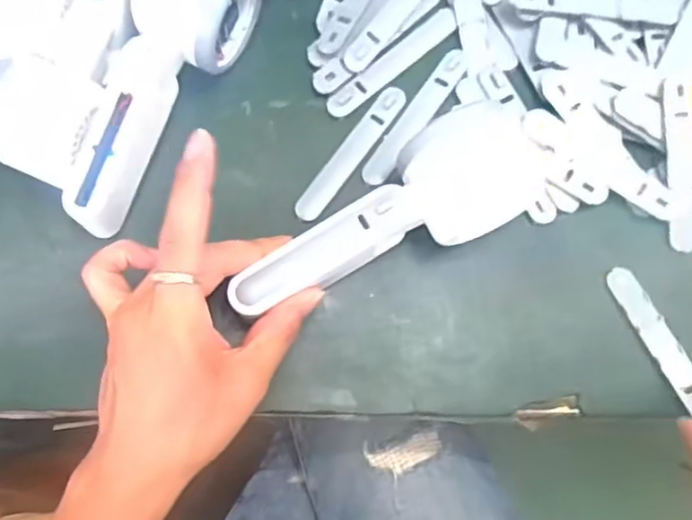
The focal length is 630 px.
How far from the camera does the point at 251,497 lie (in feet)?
1.61

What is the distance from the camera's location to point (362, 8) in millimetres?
397

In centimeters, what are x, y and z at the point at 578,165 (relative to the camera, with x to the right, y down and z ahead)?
(12.3, -4.8, 38.8)

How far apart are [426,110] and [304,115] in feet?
0.23

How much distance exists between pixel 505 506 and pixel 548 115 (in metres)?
0.26

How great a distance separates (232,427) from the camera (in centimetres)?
29.8

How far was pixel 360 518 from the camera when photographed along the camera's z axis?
0.42m

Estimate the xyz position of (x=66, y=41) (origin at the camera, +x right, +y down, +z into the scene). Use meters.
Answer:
(-0.155, -0.118, 0.344)

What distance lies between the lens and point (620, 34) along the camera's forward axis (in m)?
0.41

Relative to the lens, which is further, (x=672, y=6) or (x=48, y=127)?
(x=672, y=6)

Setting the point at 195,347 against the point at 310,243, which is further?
the point at 310,243

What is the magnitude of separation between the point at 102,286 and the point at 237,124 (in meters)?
0.13

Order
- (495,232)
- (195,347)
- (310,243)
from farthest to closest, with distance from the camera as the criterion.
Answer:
(495,232) → (310,243) → (195,347)

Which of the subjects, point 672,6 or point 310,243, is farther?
point 672,6

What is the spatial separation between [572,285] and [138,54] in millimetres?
268

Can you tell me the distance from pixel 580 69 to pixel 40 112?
0.990ft

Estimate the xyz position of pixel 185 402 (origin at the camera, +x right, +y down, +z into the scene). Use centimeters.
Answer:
(-7.6, 6.7, 27.9)

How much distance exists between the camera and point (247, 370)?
0.30 metres

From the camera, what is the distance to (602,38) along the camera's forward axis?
0.41 meters

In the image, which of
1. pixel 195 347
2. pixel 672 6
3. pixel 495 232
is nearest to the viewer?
pixel 195 347

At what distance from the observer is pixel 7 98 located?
1.078 feet

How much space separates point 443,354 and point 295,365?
3.19 inches

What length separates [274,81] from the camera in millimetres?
392
